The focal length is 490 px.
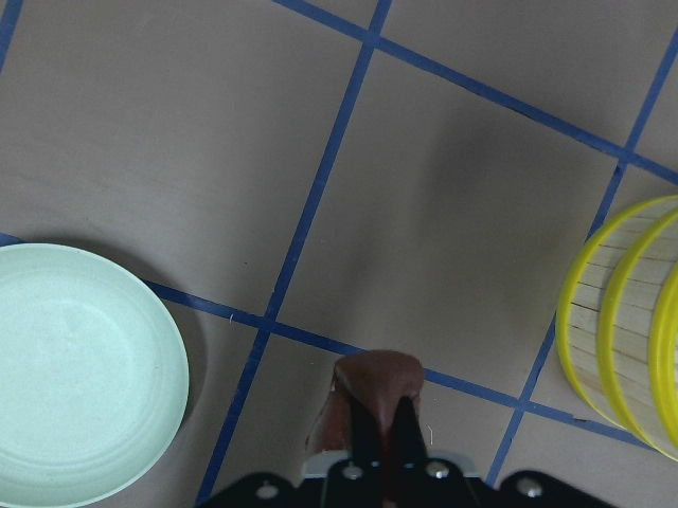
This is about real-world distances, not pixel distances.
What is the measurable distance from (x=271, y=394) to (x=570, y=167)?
0.319 m

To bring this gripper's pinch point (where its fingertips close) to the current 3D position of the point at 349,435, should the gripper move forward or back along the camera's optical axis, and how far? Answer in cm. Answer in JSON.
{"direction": "back", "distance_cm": 2.1}

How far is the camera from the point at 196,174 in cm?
37.3

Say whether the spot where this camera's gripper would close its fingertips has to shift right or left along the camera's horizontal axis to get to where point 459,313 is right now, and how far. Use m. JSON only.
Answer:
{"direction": "right", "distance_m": 0.088}

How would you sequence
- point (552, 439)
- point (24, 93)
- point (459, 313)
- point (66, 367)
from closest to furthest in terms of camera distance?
point (24, 93) < point (66, 367) < point (459, 313) < point (552, 439)

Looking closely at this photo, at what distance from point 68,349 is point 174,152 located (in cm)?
17.0

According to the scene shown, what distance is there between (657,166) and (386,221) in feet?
0.830

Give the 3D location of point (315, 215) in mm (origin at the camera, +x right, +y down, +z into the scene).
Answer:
(-23, -30, 392)

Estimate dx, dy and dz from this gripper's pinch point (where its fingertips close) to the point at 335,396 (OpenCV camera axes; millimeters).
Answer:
(-15, -9, 7)

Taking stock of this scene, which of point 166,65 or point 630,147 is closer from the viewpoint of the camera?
point 166,65

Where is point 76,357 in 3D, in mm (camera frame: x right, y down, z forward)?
(-204, 80, 373)

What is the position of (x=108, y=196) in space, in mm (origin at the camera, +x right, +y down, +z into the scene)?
(-175, -42, 365)

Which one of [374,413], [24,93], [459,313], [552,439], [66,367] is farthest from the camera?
[552,439]

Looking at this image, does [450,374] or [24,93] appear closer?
[24,93]

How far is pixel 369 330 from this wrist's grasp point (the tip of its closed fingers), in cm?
25.2

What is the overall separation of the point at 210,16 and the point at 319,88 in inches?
3.71

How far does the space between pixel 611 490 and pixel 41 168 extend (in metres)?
0.574

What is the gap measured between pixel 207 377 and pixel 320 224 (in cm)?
15.3

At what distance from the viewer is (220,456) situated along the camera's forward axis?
405mm

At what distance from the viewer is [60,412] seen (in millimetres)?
376

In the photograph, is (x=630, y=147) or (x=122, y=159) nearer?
(x=122, y=159)

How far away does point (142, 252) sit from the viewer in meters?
0.374

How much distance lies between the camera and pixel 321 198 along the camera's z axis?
15.39 inches

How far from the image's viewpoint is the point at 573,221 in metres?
0.430

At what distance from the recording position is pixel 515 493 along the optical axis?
0.343ft

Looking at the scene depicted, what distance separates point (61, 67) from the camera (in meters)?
0.349

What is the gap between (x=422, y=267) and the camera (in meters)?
0.412
